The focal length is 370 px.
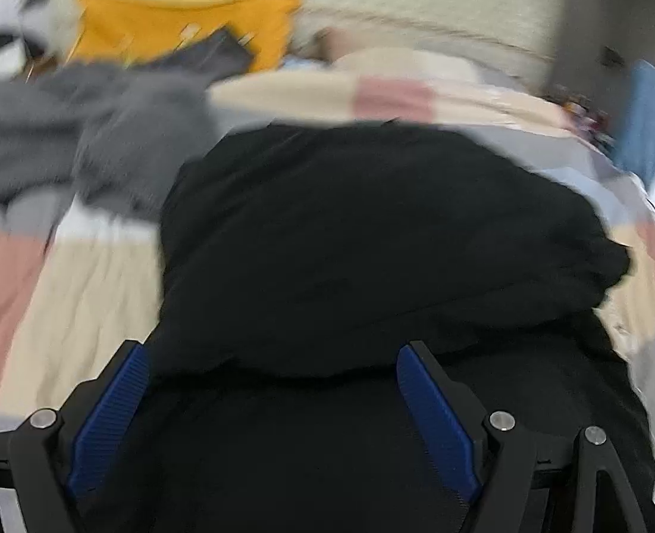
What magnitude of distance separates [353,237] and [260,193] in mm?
69

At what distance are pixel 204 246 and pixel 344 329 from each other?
0.108m

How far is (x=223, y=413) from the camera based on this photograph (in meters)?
0.235

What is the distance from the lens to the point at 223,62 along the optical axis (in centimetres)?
68.9

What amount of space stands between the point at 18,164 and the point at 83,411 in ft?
1.775

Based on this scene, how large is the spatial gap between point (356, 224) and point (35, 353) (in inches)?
12.29

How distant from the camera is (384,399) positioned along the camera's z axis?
251 millimetres

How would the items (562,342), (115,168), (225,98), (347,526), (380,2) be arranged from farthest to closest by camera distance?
1. (380,2)
2. (225,98)
3. (115,168)
4. (562,342)
5. (347,526)

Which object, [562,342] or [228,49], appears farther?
[228,49]

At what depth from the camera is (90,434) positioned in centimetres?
6.3

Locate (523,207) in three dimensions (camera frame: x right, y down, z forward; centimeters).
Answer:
(17.0, -4.7, 27.8)

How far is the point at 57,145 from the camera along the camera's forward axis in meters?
0.411

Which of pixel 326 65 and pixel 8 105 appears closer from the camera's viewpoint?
pixel 8 105

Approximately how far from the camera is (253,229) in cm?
23.1

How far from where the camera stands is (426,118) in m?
0.674

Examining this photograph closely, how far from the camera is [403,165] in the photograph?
0.251 metres

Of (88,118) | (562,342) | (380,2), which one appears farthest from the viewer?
(380,2)

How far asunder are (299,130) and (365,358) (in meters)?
0.171

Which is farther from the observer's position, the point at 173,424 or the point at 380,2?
the point at 380,2

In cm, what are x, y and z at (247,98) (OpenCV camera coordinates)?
(-13.8, -30.1, 59.7)

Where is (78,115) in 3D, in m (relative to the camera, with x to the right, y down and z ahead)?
(-0.367, -0.225, 0.420)

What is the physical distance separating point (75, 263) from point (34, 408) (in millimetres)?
185

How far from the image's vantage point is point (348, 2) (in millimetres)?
863
